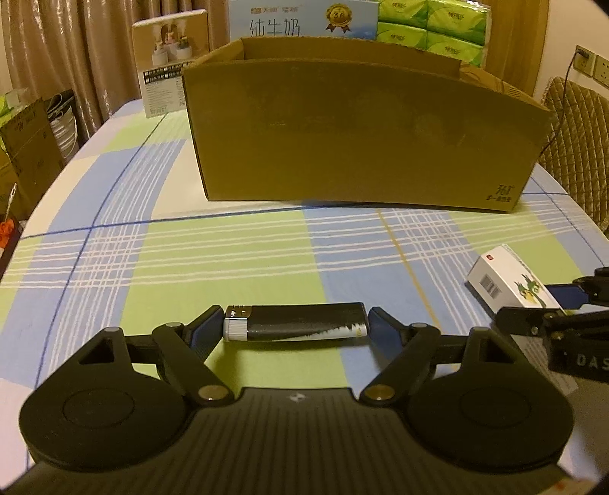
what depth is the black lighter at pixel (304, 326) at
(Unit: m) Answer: 0.143 meters
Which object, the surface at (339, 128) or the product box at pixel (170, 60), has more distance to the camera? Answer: The product box at pixel (170, 60)
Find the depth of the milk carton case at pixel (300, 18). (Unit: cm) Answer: 38.6 centimeters
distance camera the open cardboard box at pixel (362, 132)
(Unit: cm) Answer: 20.4 centimeters
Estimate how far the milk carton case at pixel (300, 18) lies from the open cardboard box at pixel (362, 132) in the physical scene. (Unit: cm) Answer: 36.2 centimeters
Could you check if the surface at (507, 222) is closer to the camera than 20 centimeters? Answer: No
